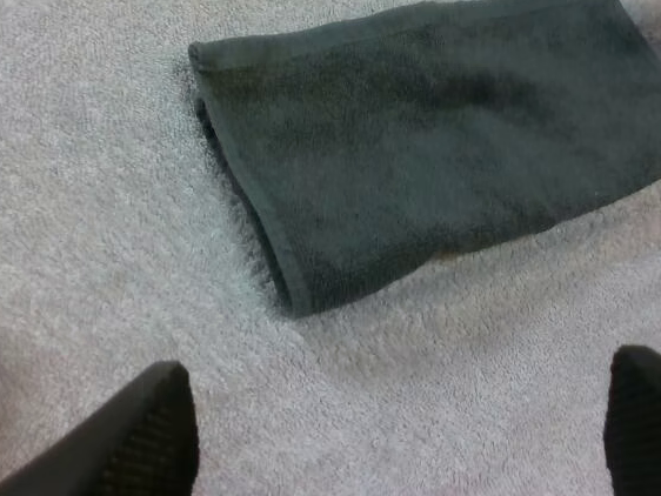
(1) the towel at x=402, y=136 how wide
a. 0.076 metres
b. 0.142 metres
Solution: b.
